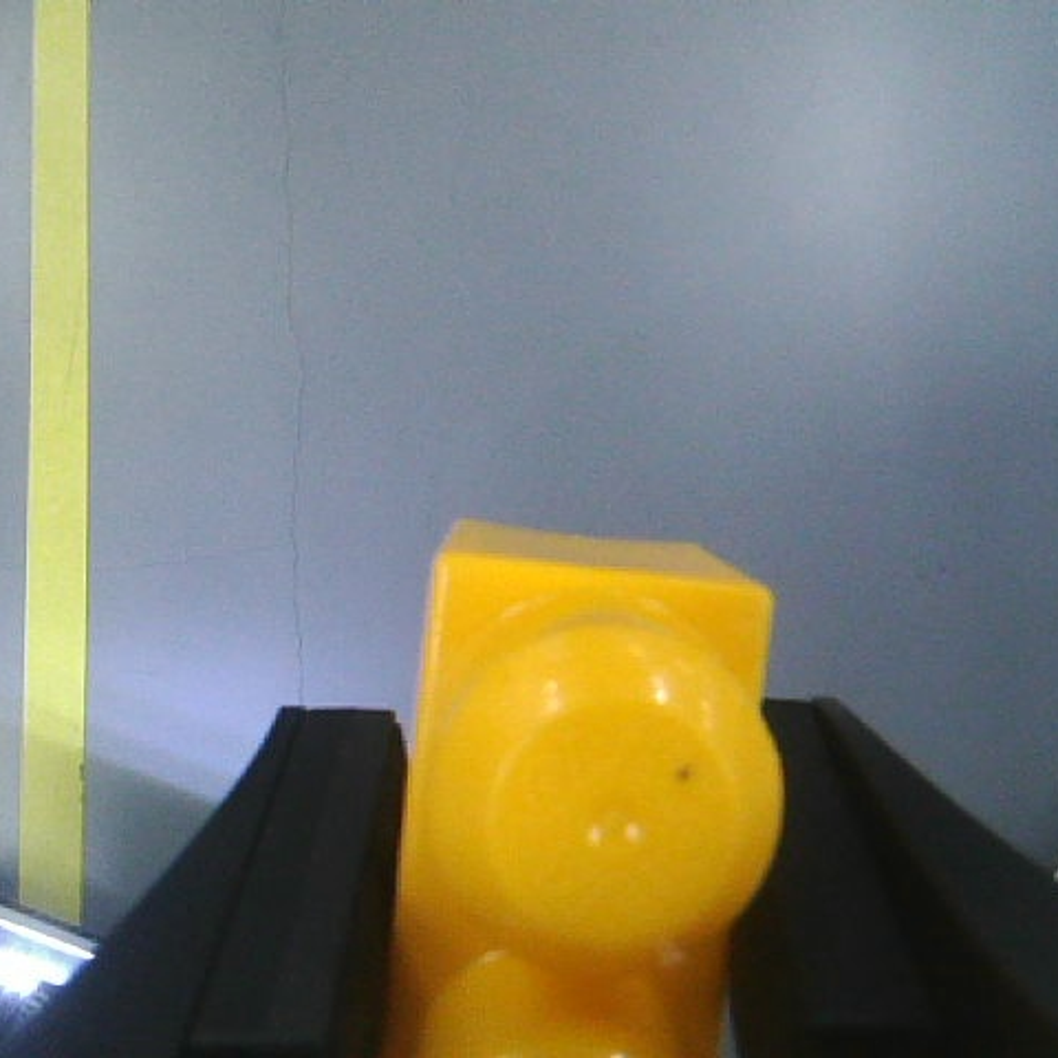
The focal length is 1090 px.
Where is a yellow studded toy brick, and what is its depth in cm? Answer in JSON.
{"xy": [589, 816], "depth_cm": 9.4}
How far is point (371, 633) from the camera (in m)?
1.092
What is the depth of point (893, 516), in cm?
117.6
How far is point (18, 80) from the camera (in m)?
1.181
